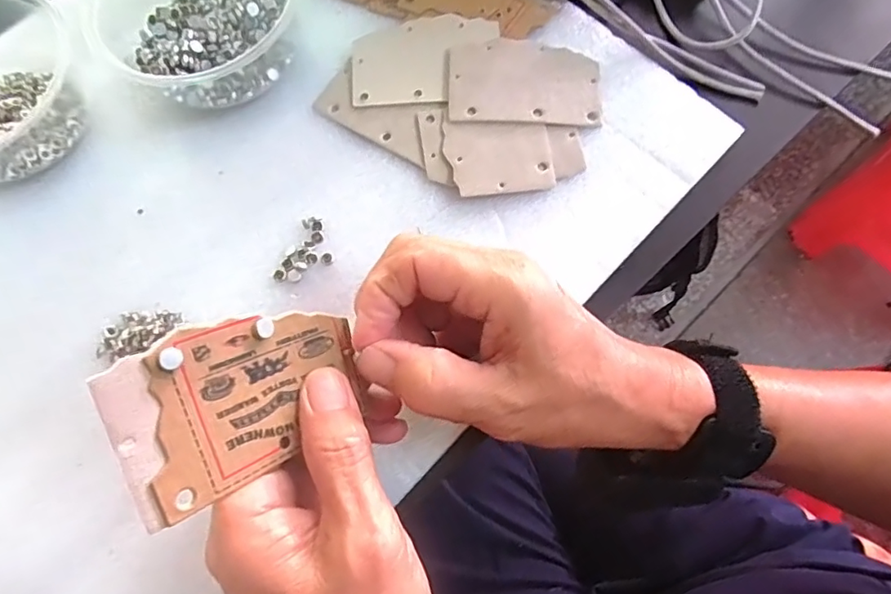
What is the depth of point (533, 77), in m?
0.30
